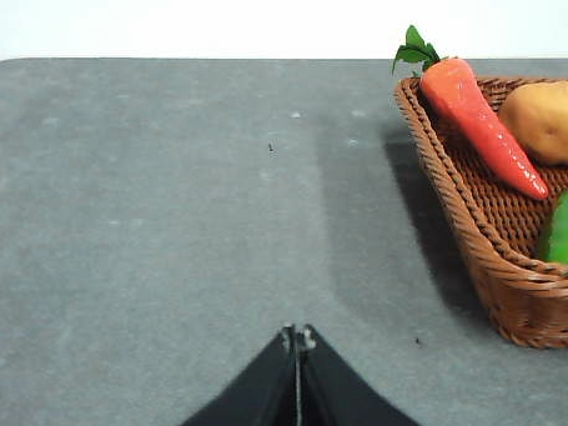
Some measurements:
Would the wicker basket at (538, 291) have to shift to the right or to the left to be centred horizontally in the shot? Left.
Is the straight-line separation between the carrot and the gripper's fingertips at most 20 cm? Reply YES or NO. NO.
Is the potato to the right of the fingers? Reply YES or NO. YES.
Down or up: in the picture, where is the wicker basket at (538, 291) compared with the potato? Down.
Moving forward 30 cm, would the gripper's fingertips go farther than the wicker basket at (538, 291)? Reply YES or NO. YES.
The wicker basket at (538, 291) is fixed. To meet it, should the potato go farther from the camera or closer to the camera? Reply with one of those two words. Closer.
